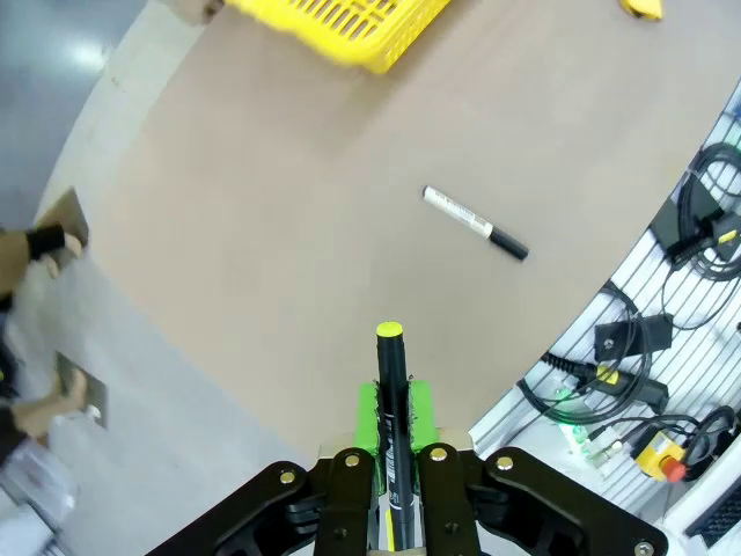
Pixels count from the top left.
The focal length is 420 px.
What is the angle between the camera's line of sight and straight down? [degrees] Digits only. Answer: 14
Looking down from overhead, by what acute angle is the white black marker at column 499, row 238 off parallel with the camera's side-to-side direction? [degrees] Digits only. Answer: 30
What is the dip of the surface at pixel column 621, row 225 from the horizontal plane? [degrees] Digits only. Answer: 0
